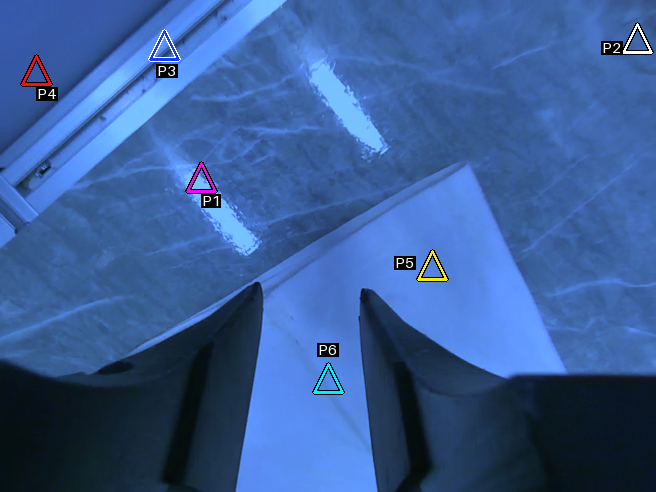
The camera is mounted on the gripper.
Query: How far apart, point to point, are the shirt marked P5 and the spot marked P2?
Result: around 16.2 cm
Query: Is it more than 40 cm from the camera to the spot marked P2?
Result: no
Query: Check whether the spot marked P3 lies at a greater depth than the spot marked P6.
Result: no
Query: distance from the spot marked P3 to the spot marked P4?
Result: around 6.4 cm
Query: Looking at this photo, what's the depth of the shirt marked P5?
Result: around 23.9 cm
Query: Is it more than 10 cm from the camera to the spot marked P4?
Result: yes
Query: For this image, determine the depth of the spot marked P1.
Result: around 22.3 cm
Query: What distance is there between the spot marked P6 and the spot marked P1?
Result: around 14.5 cm
